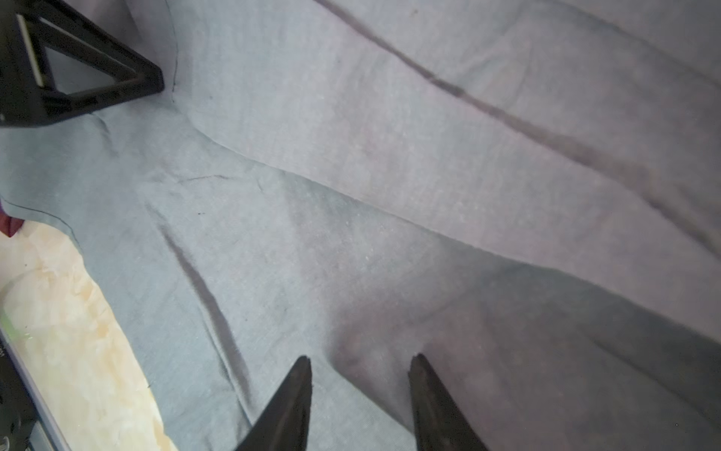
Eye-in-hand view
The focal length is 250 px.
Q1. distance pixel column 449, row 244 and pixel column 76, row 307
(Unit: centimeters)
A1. around 31.1 cm

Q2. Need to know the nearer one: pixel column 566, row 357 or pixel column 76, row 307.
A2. pixel column 566, row 357

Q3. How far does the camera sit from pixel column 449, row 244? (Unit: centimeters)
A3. around 10.8 cm

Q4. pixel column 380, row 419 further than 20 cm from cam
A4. no

